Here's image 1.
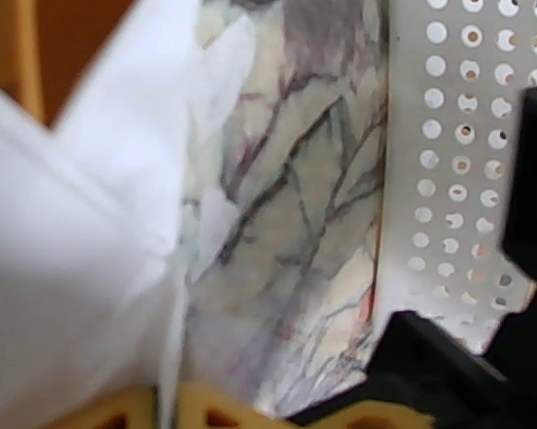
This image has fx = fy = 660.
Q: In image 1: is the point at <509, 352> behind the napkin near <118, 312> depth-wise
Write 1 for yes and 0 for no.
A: 1
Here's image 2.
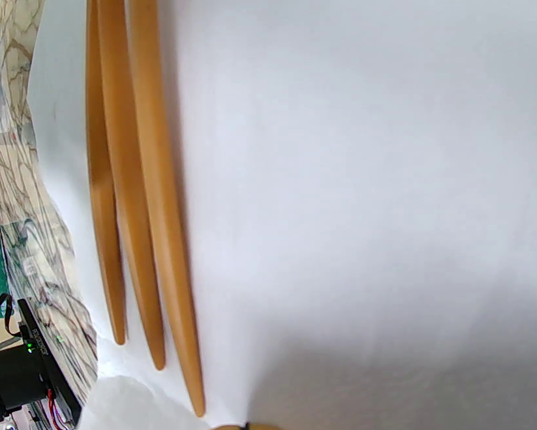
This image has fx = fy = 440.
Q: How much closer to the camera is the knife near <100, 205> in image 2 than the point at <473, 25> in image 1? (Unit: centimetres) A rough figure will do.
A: 13 centimetres
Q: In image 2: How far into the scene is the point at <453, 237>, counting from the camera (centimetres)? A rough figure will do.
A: 5 centimetres
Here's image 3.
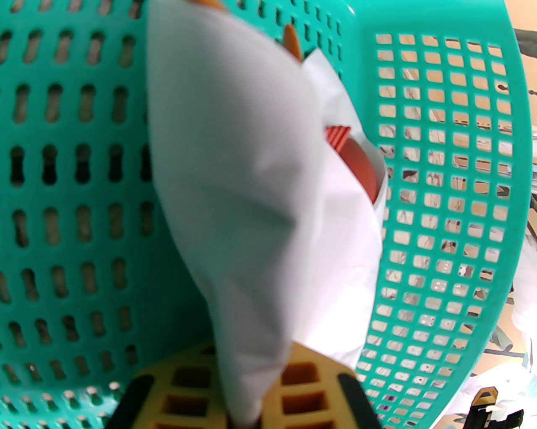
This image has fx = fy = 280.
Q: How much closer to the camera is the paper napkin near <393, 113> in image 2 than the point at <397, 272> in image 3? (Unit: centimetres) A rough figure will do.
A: 7 centimetres
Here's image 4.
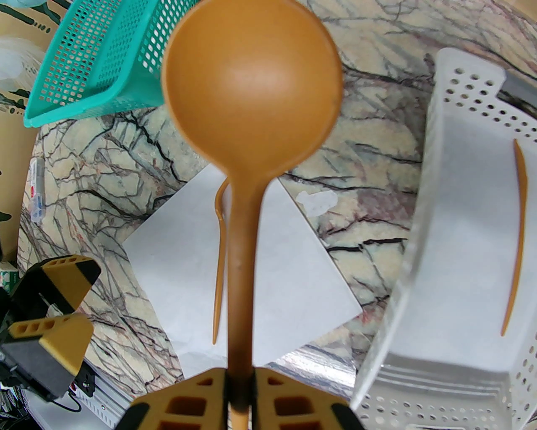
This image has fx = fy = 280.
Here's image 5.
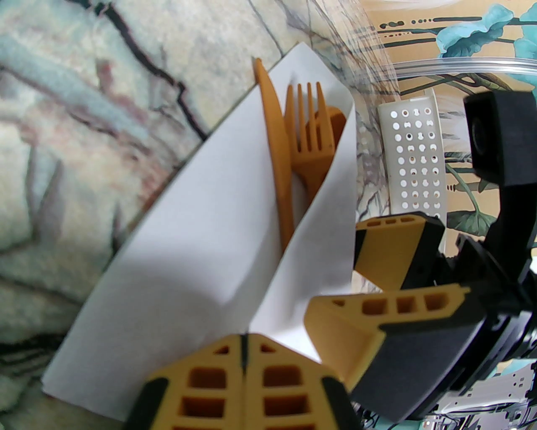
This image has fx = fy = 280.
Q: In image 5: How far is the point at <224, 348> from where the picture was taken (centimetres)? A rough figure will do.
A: 8 centimetres
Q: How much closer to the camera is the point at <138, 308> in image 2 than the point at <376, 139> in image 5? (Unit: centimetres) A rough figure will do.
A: 16 centimetres
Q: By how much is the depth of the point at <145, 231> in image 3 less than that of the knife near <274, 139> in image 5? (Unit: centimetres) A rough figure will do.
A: 4 centimetres
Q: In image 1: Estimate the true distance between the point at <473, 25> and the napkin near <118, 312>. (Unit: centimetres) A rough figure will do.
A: 22 centimetres
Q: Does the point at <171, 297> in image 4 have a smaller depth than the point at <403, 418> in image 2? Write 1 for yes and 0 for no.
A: 0
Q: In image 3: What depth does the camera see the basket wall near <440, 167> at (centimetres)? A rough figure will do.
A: 10 centimetres
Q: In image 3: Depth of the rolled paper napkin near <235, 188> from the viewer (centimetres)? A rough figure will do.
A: 4 centimetres
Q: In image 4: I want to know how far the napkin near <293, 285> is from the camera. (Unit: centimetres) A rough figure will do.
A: 25 centimetres
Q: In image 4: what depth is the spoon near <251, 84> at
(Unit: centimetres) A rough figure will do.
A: 5 centimetres
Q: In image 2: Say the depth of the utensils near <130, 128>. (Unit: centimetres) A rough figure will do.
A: 10 centimetres
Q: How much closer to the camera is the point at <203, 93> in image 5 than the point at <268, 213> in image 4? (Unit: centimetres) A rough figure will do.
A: 17 centimetres
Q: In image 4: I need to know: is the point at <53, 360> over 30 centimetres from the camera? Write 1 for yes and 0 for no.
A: 0
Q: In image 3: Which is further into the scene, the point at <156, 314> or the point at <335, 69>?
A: The point at <335, 69>
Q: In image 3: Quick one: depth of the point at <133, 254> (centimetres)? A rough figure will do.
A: 7 centimetres
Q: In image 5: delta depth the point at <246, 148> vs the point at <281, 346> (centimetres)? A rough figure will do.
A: 3 centimetres
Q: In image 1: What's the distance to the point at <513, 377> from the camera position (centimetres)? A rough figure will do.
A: 17 centimetres
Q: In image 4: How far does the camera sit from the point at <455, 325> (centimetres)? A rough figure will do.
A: 18 centimetres
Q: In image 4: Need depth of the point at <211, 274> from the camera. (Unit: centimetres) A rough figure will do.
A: 28 centimetres
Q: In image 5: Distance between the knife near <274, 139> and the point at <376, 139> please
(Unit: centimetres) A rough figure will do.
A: 23 centimetres
